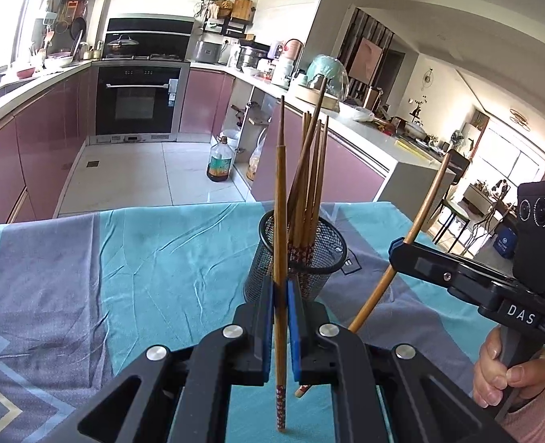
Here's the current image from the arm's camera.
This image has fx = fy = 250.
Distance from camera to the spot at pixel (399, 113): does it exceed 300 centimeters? Yes
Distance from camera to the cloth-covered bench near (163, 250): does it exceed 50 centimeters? No
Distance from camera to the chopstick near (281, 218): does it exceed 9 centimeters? Yes
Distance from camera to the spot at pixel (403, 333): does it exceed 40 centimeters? No
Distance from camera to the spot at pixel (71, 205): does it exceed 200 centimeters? No
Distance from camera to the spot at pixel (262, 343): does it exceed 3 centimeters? Yes
